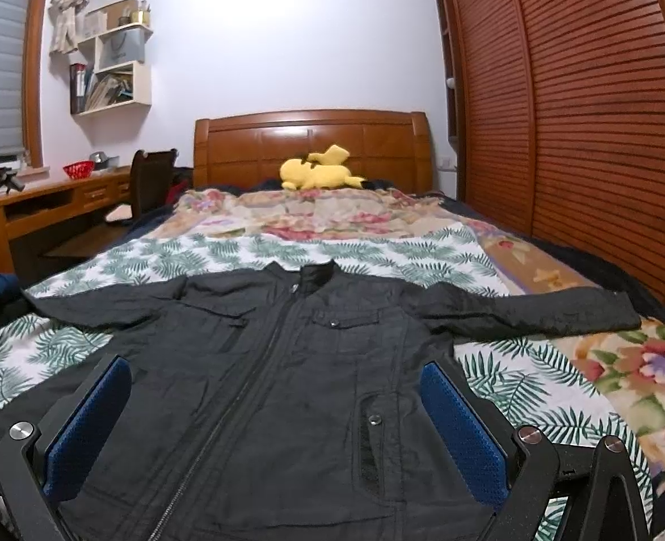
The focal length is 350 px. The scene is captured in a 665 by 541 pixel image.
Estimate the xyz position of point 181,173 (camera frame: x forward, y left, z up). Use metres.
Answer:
(1.877, 0.881, 0.575)

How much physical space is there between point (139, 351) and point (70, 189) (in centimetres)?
147.2

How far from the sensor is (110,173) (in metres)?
1.756

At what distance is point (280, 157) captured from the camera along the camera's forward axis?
6.511 ft

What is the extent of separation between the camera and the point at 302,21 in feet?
5.916

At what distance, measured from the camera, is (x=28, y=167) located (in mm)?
1387

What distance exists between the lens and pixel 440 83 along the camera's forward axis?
6.404 feet

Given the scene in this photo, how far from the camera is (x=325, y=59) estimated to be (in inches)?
74.85

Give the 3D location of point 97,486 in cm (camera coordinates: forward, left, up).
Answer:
(20.8, 19.2, -19.3)

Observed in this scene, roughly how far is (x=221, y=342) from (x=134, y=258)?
0.601m

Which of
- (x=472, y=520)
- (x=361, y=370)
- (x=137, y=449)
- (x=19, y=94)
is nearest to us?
(x=472, y=520)

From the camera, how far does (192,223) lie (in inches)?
55.15

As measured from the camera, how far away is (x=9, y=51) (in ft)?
3.349

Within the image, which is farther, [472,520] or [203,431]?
[203,431]

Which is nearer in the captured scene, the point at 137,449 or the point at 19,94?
the point at 137,449

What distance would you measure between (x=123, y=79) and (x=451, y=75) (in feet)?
6.851

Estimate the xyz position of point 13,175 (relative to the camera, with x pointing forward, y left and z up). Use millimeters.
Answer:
(1075, 1465, 443)

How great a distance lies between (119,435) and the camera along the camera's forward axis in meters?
0.273

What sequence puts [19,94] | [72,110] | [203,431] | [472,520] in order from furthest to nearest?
1. [72,110]
2. [19,94]
3. [203,431]
4. [472,520]

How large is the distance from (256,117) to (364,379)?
6.368 ft

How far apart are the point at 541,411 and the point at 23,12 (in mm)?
2718

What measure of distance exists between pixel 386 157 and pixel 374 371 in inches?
70.00

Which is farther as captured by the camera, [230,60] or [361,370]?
[230,60]
